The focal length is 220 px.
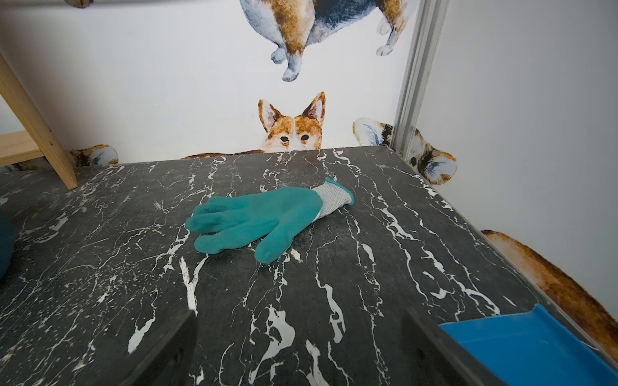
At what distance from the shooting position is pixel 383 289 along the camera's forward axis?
0.221 m

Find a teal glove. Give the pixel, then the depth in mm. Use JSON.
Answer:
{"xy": [265, 220], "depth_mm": 283}

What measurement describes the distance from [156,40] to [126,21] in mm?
49

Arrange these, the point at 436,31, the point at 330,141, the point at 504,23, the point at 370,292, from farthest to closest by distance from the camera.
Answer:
the point at 330,141, the point at 436,31, the point at 504,23, the point at 370,292

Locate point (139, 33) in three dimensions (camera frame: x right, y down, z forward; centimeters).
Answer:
(-28.3, -26.8, 38.2)

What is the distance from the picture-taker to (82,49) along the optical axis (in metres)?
0.386

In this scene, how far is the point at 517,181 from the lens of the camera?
28.9 centimetres

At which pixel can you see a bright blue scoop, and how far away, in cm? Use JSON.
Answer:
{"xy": [522, 347], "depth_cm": 17.9}

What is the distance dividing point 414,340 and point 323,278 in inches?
6.21

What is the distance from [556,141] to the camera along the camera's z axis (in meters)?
0.248

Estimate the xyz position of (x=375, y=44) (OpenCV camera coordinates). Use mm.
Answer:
(148, -276, 422)

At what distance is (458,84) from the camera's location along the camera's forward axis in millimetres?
358

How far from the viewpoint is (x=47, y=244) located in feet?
0.928

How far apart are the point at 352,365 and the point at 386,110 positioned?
50.5 cm

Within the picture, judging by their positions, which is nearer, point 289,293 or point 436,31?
point 289,293

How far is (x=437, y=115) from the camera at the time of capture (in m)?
0.406

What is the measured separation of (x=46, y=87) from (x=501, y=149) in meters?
0.783

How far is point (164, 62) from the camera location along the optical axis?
1.336 feet

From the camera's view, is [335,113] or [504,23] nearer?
[504,23]
